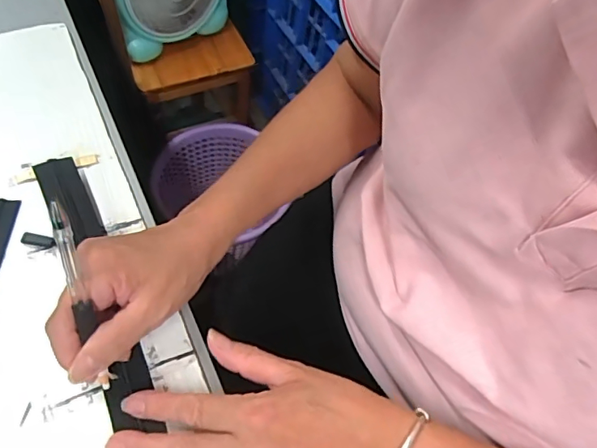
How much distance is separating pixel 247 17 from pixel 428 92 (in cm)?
100.6

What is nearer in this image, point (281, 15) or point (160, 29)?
point (160, 29)

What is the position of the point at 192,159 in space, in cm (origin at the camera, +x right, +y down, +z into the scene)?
(-22.5, -13.8, 103.6)

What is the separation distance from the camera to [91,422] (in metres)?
0.323

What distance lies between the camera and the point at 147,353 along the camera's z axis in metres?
0.347

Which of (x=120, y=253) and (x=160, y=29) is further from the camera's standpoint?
(x=160, y=29)

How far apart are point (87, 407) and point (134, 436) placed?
0.139 feet

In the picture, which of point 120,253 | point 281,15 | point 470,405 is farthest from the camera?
point 281,15

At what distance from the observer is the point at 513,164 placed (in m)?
0.244

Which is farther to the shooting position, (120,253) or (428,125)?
(120,253)

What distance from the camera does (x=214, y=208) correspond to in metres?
0.354

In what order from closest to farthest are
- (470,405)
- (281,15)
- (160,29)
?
(470,405) < (160,29) < (281,15)

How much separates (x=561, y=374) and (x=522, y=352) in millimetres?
26

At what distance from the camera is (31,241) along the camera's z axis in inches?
14.55

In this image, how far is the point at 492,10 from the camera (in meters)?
0.222

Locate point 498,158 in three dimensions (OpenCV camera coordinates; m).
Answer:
(0.096, -0.032, 0.248)

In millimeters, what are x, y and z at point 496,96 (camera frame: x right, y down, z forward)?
(91, -59, 235)

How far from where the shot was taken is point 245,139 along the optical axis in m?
1.054

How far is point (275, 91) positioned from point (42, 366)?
957 mm

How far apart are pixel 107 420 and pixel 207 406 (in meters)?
0.069

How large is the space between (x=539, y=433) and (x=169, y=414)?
0.689 ft

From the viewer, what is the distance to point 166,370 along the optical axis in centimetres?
34.5

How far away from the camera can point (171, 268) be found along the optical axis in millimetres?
319
